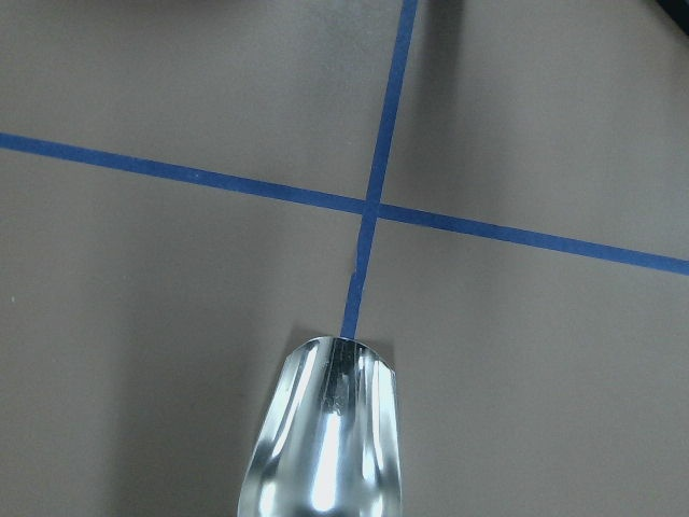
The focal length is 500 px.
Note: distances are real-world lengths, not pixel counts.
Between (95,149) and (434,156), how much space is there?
22.7 cm

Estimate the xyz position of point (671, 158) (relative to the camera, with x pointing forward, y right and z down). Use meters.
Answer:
(0.350, 0.229, -0.069)

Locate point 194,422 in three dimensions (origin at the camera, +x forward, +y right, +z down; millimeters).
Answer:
(330, -100, 110)

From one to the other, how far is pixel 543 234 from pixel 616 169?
0.070 metres

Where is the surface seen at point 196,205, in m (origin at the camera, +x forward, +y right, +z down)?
(0.332, -0.100, -0.035)

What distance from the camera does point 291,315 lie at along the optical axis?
0.334 m

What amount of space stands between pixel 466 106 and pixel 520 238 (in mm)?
99

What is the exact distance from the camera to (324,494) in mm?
306

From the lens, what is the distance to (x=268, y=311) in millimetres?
334

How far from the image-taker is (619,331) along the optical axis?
0.346 meters

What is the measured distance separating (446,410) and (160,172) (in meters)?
0.250

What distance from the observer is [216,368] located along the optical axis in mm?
331

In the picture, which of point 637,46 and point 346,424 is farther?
point 637,46

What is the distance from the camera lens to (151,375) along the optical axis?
0.329m

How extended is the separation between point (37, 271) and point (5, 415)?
9.5cm

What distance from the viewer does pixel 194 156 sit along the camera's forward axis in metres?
0.332

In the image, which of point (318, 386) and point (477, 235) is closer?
point (318, 386)

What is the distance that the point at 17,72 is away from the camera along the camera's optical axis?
1.072ft

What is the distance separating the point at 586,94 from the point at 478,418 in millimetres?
237

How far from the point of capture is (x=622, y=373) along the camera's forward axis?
13.62 inches

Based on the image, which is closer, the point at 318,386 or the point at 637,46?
the point at 318,386
